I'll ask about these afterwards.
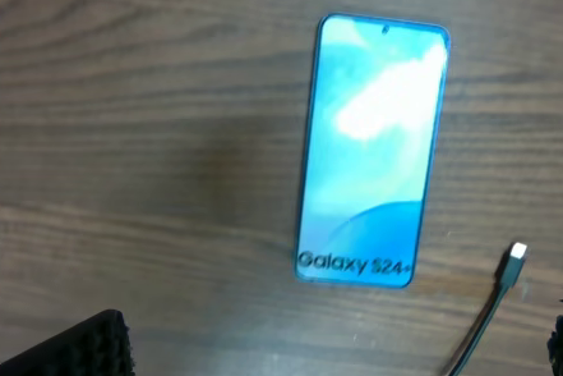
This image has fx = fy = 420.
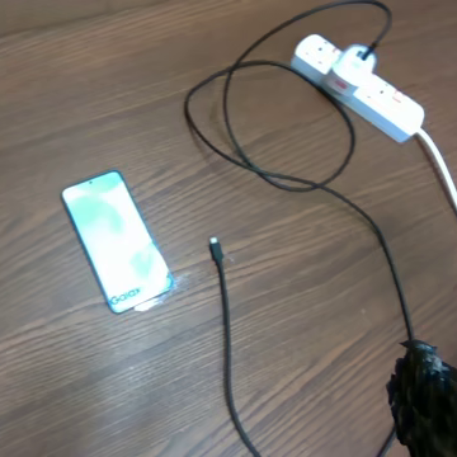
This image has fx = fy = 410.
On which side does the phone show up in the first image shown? right
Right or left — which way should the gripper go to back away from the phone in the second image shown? right
